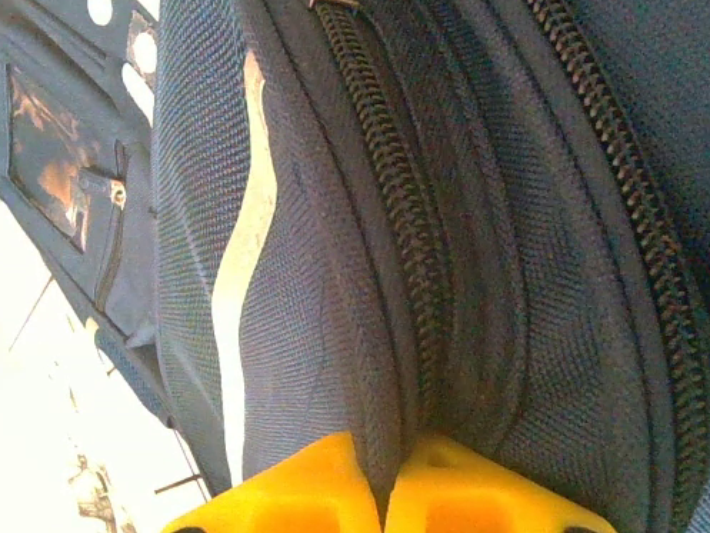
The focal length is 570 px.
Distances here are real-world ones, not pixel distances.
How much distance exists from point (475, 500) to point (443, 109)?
5.3 centimetres

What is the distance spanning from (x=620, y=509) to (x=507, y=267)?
3.5 centimetres

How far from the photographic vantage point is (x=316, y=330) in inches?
3.31

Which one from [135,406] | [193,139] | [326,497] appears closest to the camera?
[326,497]

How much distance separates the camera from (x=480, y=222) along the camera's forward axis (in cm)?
8.2

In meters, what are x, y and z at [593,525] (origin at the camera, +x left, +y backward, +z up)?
(-0.027, -0.063, -0.029)

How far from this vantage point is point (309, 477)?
75mm

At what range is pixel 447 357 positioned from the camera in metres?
0.082

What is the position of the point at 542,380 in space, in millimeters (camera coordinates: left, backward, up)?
(-26, -79, -16)

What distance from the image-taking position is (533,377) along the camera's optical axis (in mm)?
80

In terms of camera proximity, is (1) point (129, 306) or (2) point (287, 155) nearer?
(2) point (287, 155)

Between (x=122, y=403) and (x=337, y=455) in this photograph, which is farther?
(x=122, y=403)

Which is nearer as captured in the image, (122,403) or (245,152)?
(245,152)

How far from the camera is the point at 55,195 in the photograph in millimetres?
305

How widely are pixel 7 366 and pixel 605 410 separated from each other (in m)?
0.724

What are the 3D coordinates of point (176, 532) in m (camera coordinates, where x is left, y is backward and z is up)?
(0.020, -0.064, -0.030)

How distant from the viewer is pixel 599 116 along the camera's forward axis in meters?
0.072

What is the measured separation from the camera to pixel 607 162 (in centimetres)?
7.1

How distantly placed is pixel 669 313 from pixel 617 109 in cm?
2.7

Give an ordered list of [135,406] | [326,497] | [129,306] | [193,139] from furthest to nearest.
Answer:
[135,406] > [129,306] > [193,139] > [326,497]

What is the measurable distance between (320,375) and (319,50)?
0.047m

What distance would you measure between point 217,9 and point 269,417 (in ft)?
0.233

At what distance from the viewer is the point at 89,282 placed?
307 mm
